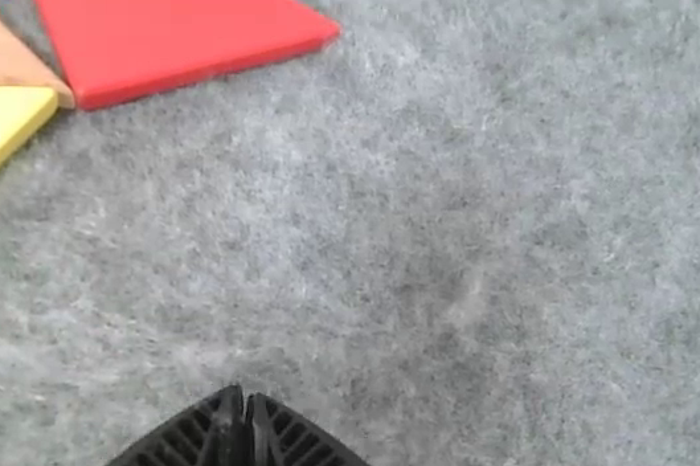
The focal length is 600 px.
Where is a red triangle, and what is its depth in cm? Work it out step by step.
Pixel: (172, 39)
Opposite edges: (56, 50), (311, 50)
Size in pixels = 311 - 56 = 255 px
Physical size ≈ 6.2 cm
Depth = focal length × physical size / size in pixels = 600 × 6.2 / 255 = 14.6 cm
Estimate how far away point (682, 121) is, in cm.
19.2
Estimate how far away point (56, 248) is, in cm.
13.4
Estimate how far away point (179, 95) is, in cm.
14.7
